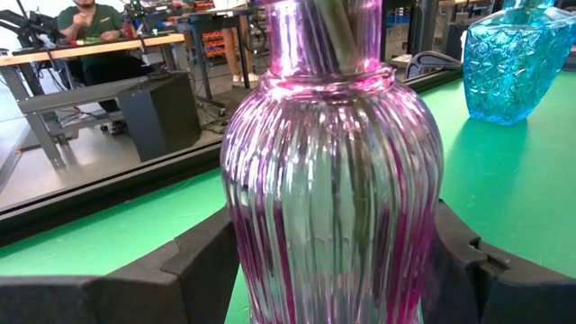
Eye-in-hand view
The vertical direction in the picture that takes the pink vase at (330,161) to the turquoise vase at (520,40) is up.
the depth move for the turquoise vase at (520,40) to reach the pink vase at (330,161), relative to the camera, is closer
Direction to move the gripper sideways, away from the turquoise vase at (520,40): left.
In this picture, the pink vase at (330,161) is positioned, with respect to the turquoise vase at (520,40), to the left.
